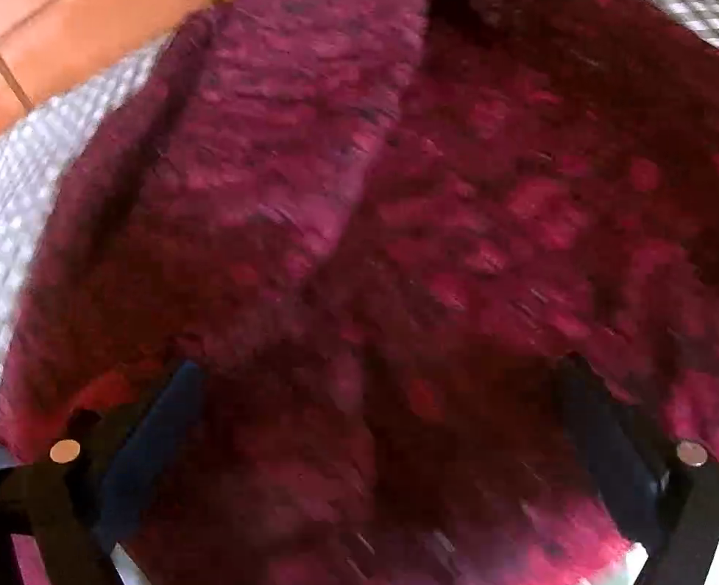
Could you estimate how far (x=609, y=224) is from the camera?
156 mm

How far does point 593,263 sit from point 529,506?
92mm

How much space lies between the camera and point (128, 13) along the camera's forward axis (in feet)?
1.614

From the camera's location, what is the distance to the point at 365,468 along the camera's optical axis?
0.125m

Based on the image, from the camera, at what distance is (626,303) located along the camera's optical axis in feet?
0.447

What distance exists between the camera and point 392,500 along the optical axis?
115mm

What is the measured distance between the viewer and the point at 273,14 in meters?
0.248

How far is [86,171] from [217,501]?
0.189m

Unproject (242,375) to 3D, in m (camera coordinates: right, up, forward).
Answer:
(-0.041, -0.029, 0.154)

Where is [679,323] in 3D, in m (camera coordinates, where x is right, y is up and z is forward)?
(0.103, -0.013, 0.120)

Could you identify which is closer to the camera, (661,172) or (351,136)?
(661,172)

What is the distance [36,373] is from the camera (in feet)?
0.454

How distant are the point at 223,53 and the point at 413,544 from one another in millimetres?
278

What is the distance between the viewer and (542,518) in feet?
0.319

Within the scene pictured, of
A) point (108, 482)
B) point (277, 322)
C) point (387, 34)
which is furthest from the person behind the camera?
point (387, 34)

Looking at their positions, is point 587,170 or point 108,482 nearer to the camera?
point 108,482

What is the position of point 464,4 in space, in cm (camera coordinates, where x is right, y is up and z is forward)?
(7.1, 19.1, 25.4)

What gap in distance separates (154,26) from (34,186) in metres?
0.291

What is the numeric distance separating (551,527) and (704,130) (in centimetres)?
16.0

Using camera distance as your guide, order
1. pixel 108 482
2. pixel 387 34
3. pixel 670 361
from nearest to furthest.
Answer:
pixel 108 482, pixel 670 361, pixel 387 34

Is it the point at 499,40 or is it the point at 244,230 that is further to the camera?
the point at 499,40

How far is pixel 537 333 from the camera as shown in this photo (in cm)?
14.2

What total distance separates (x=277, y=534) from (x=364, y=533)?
0.081 feet
